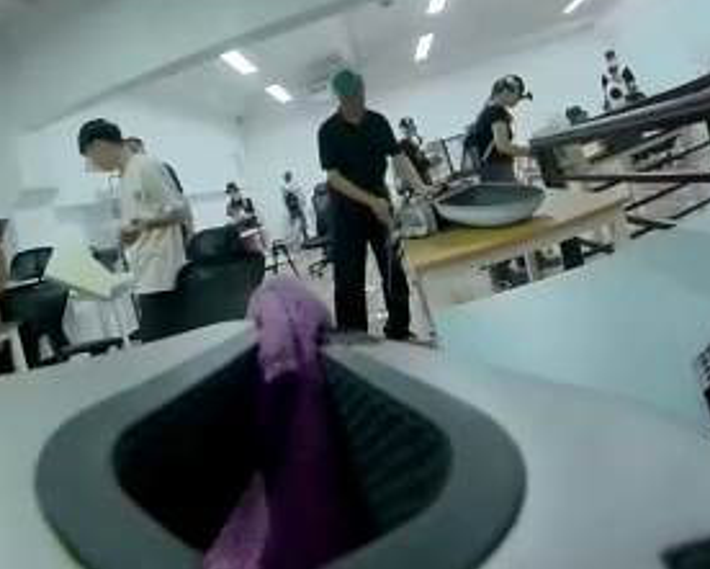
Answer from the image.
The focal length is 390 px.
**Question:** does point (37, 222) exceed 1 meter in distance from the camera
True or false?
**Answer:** True.

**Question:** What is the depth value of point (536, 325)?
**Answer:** 0.80 meters.

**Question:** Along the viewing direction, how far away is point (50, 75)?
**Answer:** 2.17 meters.

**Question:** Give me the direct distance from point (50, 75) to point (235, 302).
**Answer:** 2.53 meters.

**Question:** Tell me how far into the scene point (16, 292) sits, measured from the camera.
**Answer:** 1.98 meters.

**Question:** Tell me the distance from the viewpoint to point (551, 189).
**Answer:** 1.98 meters.

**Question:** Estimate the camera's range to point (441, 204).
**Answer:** 1.64 meters.

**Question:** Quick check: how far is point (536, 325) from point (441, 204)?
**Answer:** 0.93 meters.

